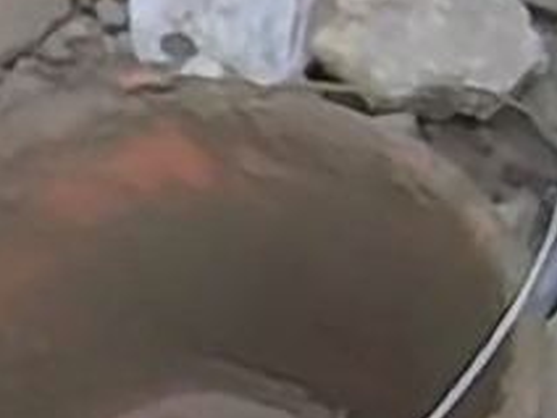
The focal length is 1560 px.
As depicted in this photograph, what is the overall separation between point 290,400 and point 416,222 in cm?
13.3

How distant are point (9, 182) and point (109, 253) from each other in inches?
2.20

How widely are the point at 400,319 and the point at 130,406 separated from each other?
0.130m

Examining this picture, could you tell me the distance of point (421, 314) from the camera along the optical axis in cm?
61.3

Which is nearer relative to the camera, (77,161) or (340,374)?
(77,161)

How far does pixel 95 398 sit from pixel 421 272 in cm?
15.7

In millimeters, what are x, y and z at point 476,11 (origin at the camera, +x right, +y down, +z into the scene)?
(105, -105, 831)

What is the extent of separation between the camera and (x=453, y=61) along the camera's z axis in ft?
2.682

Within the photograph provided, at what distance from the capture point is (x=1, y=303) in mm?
621

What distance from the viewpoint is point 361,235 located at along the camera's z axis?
0.603m

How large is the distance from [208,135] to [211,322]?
0.336ft

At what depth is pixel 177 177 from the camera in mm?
620

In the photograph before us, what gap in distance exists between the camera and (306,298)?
2.107ft

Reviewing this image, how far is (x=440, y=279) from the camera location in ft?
1.952

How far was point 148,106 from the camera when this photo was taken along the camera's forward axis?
592 millimetres

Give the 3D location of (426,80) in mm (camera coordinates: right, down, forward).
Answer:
(78, -68, 824)

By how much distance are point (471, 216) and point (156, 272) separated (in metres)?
0.150

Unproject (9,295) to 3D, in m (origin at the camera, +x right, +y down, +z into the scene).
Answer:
(-0.103, 0.034, 0.621)

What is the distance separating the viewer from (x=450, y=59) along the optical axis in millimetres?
819
